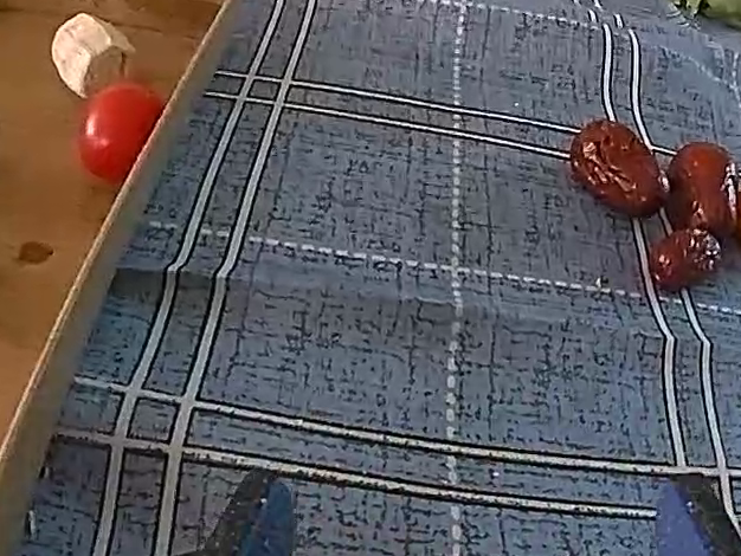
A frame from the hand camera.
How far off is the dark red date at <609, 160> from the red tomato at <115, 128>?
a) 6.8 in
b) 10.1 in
a)

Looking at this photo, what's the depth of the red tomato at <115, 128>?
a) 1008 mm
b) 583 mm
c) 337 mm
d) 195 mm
d)

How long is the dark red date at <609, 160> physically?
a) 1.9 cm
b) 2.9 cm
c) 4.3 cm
c)

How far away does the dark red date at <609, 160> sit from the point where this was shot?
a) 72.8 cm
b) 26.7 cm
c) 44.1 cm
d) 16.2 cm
b)

